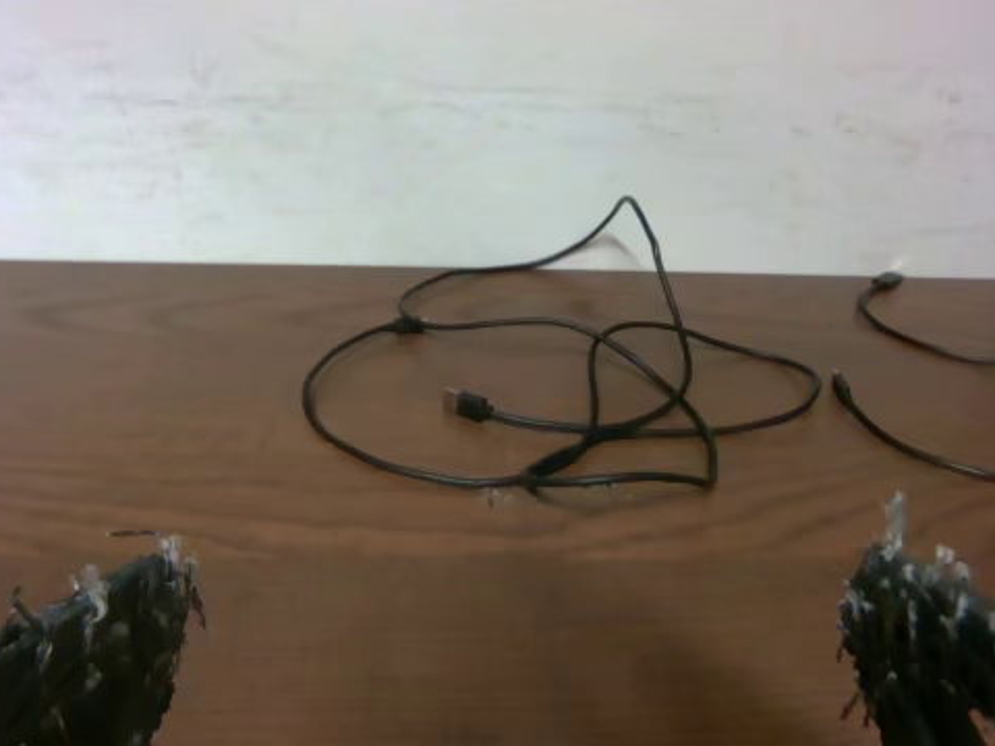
fingertip-to-small plug located at (469, 405) distance (meters) = 0.322
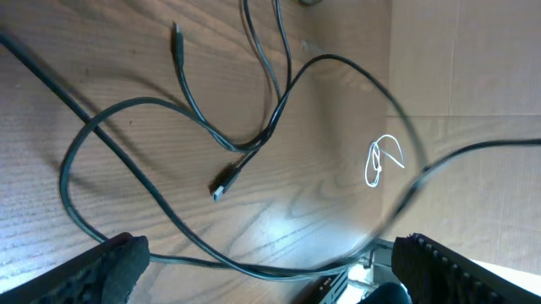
fingertip-to-small plug located at (224, 180) distance (meters) = 0.212
